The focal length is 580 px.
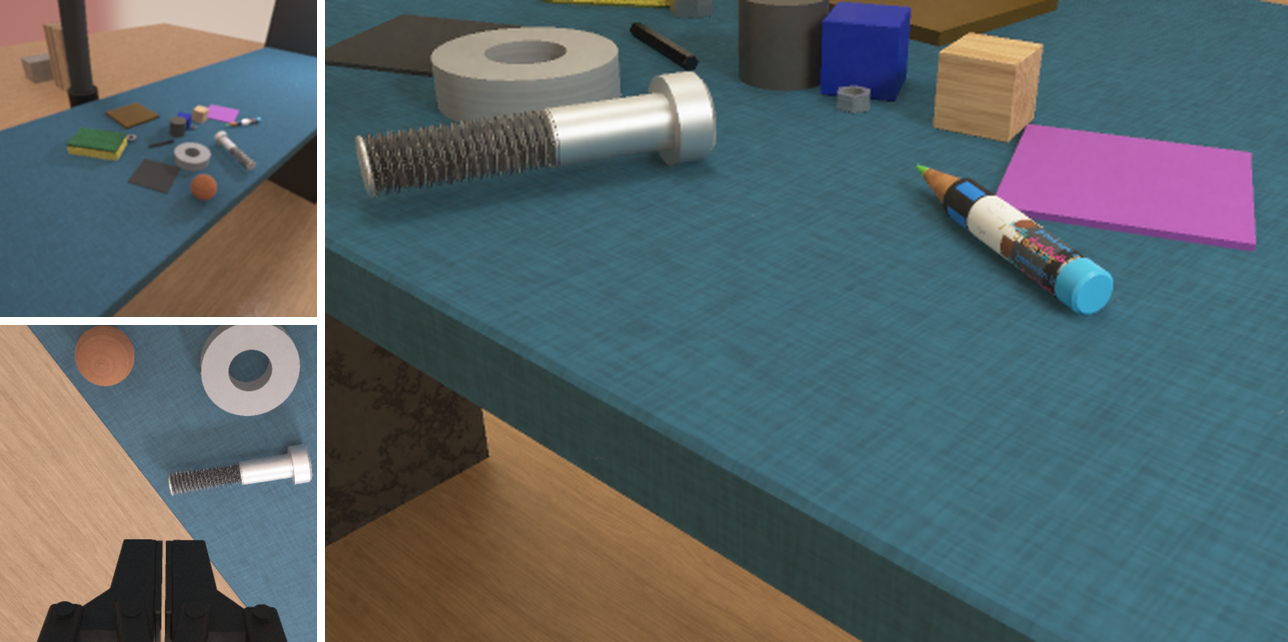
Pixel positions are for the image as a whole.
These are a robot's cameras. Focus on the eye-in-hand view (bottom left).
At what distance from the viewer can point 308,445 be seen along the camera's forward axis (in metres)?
0.47

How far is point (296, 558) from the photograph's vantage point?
0.53 m

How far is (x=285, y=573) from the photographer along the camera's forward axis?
54.3 cm

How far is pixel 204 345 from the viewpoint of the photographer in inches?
16.92

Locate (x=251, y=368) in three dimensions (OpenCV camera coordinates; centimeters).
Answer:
(7.1, -8.8, 44.0)

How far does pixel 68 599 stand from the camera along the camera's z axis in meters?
1.57

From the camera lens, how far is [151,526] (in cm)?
143.5

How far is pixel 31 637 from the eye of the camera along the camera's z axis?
1.64 meters

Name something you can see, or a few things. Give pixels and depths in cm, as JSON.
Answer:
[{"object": "ball", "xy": [105, 355], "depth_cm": 39.5}, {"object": "bolt", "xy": [247, 472], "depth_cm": 46.0}]

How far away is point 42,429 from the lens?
130.4cm
